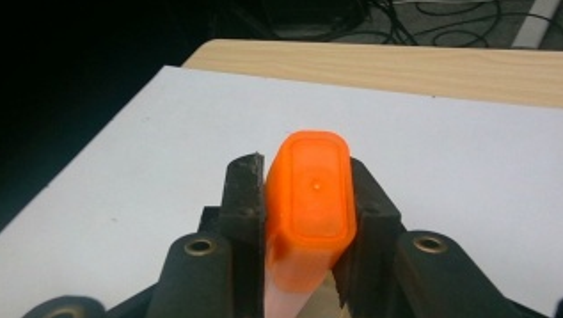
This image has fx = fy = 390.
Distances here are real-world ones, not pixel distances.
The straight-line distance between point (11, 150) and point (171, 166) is 57.6cm.
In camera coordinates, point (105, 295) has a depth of 33.6cm.
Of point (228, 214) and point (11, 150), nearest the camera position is point (228, 214).
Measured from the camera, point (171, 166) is 42.5cm away.
